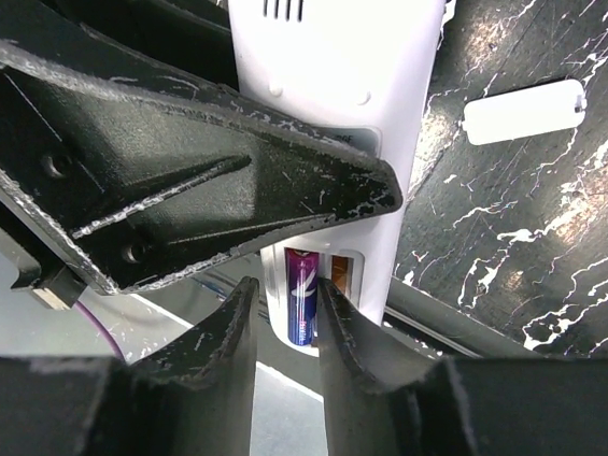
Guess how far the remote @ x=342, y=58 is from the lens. 8.4 centimetres
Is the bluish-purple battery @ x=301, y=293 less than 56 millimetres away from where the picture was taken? no
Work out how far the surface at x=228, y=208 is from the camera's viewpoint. 10.7 centimetres
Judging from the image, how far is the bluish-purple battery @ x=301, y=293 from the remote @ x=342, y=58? 7.7 centimetres
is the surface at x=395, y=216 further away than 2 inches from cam yes
